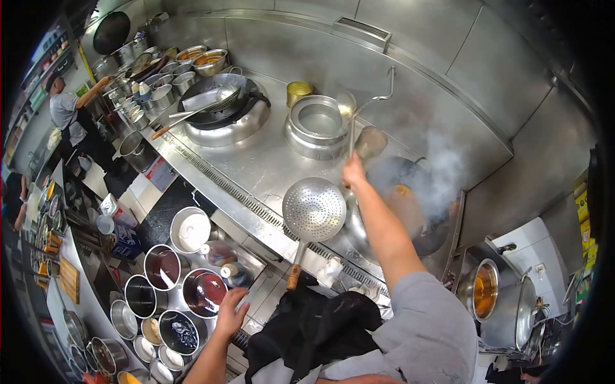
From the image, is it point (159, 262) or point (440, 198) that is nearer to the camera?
point (159, 262)

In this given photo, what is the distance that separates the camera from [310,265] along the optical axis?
27.84 inches

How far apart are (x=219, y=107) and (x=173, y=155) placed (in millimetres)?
344

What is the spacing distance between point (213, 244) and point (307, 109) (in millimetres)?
806

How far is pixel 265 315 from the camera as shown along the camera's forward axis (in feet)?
4.110

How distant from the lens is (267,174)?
3.086 ft

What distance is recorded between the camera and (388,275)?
1.150ft

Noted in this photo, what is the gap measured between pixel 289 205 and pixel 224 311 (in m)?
0.486

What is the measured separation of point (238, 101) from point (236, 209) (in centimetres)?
65.4

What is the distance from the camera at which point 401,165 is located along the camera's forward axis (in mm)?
816

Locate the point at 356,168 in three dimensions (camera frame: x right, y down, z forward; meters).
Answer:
(0.156, -0.076, 0.564)

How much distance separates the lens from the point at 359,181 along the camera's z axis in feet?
1.777

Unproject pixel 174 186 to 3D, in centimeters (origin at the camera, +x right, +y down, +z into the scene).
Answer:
(-126.6, -7.5, 163.4)

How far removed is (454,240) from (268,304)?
52.00 inches

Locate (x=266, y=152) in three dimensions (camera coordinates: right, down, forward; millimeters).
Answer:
(-188, -218, 983)

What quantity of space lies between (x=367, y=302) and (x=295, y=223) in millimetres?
453

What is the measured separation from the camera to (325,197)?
2.703ft

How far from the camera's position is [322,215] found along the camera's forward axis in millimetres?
815

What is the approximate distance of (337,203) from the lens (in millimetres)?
813
